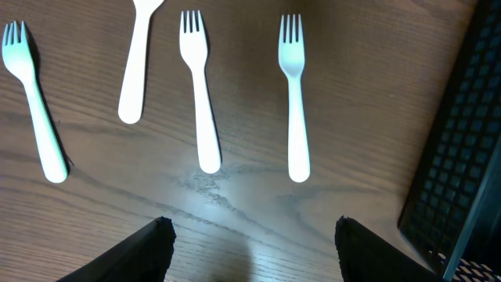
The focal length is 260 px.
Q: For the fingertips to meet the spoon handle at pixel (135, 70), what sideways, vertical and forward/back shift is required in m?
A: Move the gripper 0.114 m left, 0.026 m up and 0.180 m forward.
